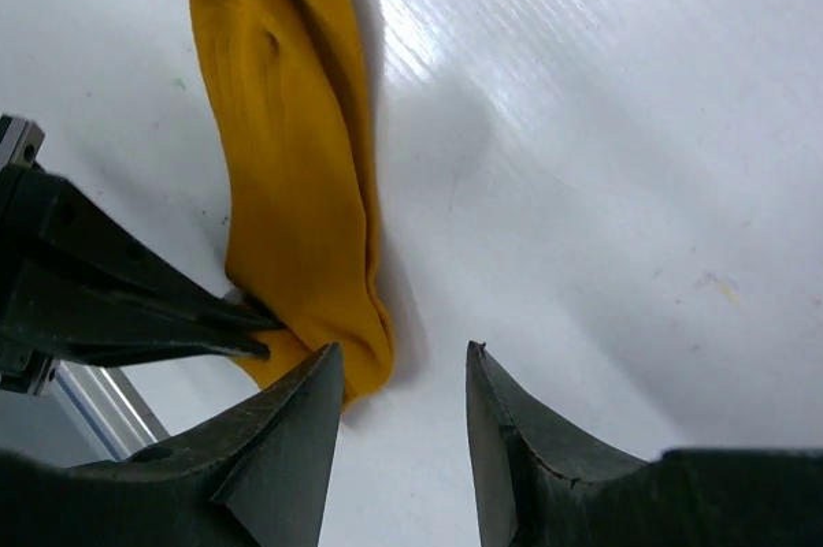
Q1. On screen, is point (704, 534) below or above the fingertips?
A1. Point (704, 534) appears below the fingertips in the image.

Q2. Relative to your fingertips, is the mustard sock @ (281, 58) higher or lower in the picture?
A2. In the picture, the mustard sock @ (281, 58) appears higher than the fingertips.

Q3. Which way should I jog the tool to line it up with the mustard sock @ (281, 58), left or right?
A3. Looks like left.

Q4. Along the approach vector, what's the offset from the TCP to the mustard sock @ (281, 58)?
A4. 0.129 m ahead.

